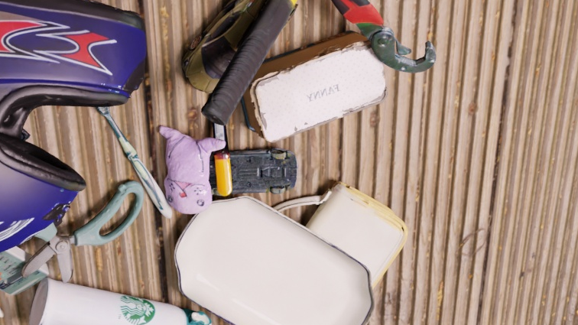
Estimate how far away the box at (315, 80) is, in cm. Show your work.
Edge pixels: (245, 118), (384, 66)
Actual size across the line of sight ≈ 17.8 cm
Size in pixels = √((384 - 245)² + (118 - 66)²) = 148 px
Focal length ≈ 700 px
Distance = focal length × actual size / size in pixels = 700 × 17.8 / 148 = 84.2 cm
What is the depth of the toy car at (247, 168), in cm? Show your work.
Edge pixels: (210, 172), (296, 170)
Actual size across the line of sight ≈ 10.7 cm
Size in pixels = √((296 - 210)² + (172 - 170)²) = 86 px
Distance = focal length × actual size / size in pixels = 700 × 10.7 / 86 = 87.1 cm
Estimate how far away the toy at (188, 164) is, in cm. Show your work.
Edge pixels: (185, 134), (185, 214)
Actual size across the line of sight ≈ 9.6 cm
Size in pixels = 214 - 134 = 80 px
Distance = focal length × actual size / size in pixels = 700 × 9.6 / 80 = 84.0 cm
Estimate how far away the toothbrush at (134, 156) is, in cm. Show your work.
Edge pixels: (103, 106), (170, 218)
Actual size across the line of sight ≈ 15.3 cm
Size in pixels = √((170 - 103)² + (218 - 106)²) = 131 px
Distance = focal length × actual size / size in pixels = 700 × 15.3 / 131 = 81.8 cm
